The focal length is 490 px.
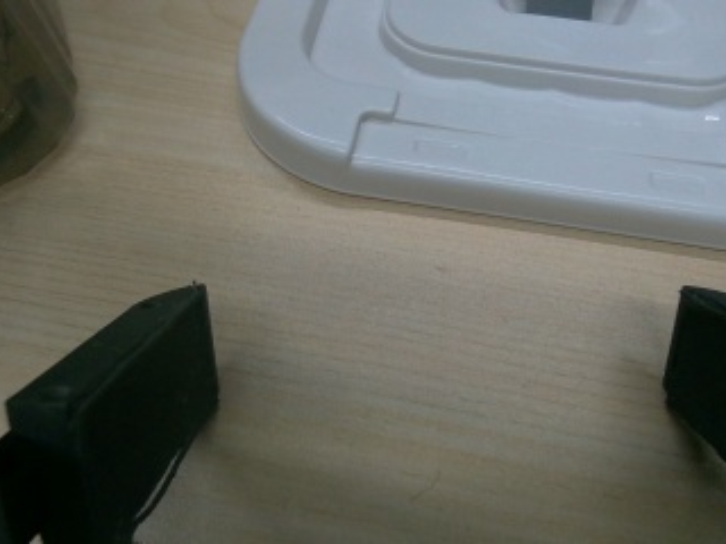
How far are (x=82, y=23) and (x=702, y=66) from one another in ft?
0.584

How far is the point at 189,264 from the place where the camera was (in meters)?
0.115

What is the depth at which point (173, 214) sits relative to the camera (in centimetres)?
12.2

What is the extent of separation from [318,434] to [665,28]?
0.134m

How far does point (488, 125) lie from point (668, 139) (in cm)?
4.3

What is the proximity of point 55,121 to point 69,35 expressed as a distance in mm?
38

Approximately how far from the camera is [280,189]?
12.3 centimetres

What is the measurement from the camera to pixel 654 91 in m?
0.119

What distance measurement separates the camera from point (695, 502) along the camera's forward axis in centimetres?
8.5

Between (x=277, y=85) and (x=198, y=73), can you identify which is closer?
(x=277, y=85)

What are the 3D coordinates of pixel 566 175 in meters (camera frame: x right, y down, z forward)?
(0.045, -0.021, 0.107)

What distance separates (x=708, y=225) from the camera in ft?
0.333

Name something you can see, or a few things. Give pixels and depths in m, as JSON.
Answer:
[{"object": "white lid", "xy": [550, 137], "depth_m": 0.116}, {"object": "desk", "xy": [393, 307], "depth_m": 0.107}]

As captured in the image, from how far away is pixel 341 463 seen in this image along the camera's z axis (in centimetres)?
9.2

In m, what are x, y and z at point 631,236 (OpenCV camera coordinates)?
(0.062, -0.008, 0.110)

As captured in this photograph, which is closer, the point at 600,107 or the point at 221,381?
the point at 221,381

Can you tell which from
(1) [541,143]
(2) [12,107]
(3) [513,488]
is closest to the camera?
(3) [513,488]

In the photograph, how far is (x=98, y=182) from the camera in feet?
0.418
